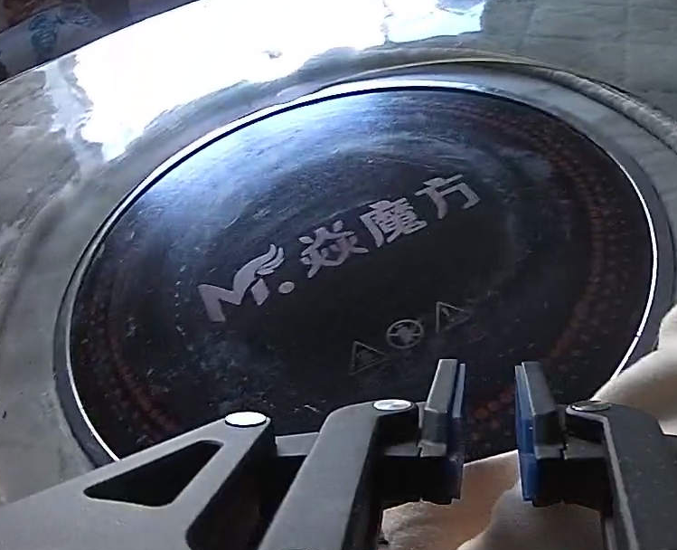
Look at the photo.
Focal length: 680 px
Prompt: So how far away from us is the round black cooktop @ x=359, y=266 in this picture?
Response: approx. 24.6 centimeters

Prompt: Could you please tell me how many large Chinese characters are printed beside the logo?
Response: Three characters

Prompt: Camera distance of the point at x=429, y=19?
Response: approx. 38.5 centimeters

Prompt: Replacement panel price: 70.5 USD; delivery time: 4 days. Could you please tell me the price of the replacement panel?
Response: The replacement panel costs 70.5 USD.

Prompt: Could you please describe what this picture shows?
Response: A two-jawed gripper is held in front of a round black panel with a logo, Chinese characters and warning symbols on it, set into a shiny greyish surface.

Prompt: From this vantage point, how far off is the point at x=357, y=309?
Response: approx. 23.0 centimeters

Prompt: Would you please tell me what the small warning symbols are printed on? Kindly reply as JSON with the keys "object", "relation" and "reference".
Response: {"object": "warning symbols", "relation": "on", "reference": "round black panel"}

